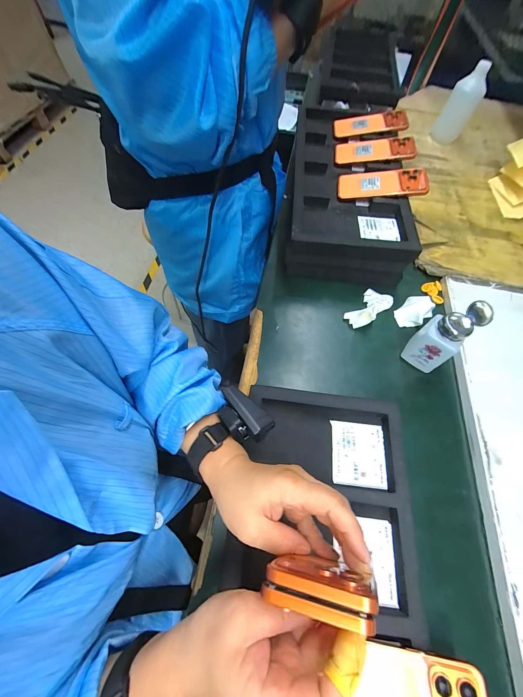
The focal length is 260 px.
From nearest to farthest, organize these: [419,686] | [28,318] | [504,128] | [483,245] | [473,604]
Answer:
1. [28,318]
2. [419,686]
3. [473,604]
4. [483,245]
5. [504,128]

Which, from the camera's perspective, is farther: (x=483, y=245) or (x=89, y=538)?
(x=483, y=245)

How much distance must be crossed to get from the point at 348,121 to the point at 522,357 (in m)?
0.649

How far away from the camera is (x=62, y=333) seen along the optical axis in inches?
8.31

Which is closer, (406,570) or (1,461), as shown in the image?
(1,461)

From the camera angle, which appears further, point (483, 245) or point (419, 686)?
point (483, 245)

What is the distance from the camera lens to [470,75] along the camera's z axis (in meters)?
0.704

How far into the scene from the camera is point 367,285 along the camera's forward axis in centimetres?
52.3

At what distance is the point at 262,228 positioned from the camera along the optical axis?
1.724 ft

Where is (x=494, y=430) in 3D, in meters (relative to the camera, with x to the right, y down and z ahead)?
(0.337, 0.118, 0.383)

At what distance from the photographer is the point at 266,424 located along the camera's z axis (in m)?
0.294

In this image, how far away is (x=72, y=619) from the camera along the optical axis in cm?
19.8

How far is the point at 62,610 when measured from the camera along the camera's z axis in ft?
0.624

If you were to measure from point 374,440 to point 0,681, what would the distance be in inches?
15.55

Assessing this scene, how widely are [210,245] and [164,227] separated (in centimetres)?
8.2

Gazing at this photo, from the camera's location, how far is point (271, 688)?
6.43 inches

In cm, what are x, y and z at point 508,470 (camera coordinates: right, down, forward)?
(33.4, 16.5, 35.9)

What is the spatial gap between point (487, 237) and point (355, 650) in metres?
0.761

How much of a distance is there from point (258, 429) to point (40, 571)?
0.623ft

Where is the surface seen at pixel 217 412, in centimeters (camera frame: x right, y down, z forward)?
(-5.0, 7.3, 30.3)

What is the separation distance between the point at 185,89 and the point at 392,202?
0.428 m

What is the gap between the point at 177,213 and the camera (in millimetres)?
433

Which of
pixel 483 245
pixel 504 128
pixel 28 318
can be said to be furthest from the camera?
pixel 504 128
